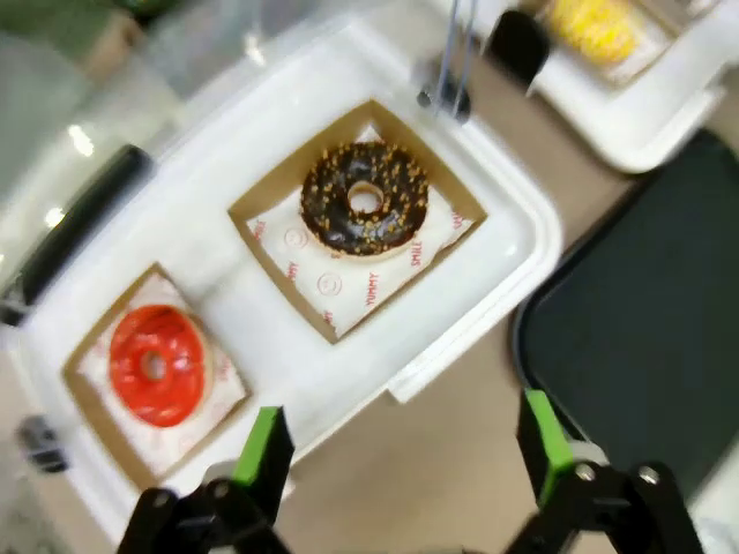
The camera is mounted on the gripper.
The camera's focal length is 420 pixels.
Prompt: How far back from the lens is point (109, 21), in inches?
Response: 15.0 in

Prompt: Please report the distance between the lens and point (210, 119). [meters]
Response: 0.339 m

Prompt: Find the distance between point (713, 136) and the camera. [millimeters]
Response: 308 mm

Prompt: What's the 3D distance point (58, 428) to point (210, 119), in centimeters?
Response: 32.2 cm

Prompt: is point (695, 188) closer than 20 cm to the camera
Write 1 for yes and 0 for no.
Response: 0

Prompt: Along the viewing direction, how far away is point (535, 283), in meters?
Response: 0.284 m

